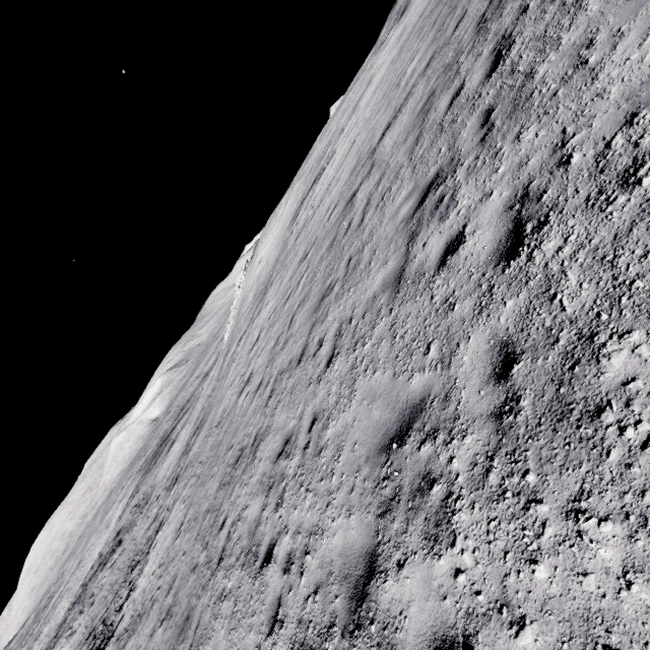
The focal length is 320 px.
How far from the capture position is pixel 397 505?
3389mm

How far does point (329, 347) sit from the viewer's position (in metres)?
7.05

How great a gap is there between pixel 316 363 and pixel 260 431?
3.44 meters

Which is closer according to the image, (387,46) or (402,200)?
(402,200)

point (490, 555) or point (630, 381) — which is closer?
point (630, 381)

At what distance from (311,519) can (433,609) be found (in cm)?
260

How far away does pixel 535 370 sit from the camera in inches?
103

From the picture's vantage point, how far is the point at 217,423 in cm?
1784

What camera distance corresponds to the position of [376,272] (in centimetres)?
639

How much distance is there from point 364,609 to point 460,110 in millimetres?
7591

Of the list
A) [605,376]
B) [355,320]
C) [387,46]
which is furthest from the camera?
[387,46]

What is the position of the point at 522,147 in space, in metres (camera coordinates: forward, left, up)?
(3.89, -2.36, 2.12)

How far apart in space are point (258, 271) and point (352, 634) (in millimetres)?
28297

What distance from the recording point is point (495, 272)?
137 inches

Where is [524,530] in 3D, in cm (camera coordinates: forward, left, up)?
(222, -136, -141)

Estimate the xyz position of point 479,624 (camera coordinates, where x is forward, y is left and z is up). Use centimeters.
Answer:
(224, -107, -206)

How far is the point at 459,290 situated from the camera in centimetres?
388

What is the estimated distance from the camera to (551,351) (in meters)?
2.55

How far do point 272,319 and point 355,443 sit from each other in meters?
11.4

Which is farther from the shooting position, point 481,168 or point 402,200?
point 402,200

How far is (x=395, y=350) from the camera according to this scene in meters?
4.62

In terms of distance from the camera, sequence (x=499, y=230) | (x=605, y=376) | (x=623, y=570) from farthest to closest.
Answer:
(x=499, y=230) → (x=605, y=376) → (x=623, y=570)

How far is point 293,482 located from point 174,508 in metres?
18.2
